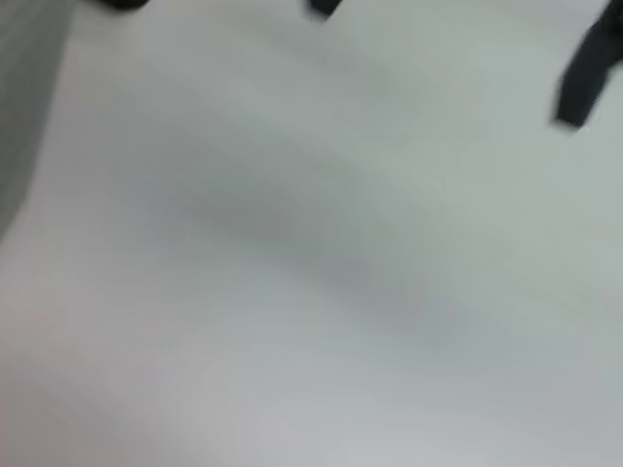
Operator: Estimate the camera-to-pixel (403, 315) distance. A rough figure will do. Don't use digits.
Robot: forty-one centimetres
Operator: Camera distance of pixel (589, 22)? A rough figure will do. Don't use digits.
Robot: sixty-two centimetres
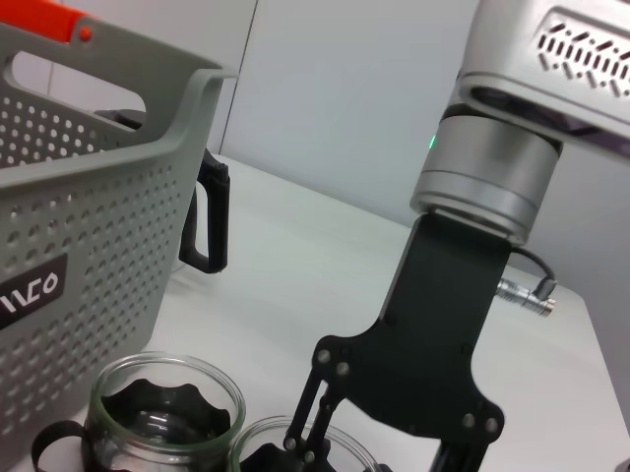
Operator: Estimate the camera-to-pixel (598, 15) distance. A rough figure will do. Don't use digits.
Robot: twenty centimetres
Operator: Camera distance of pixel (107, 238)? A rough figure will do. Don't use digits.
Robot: twenty-eight centimetres
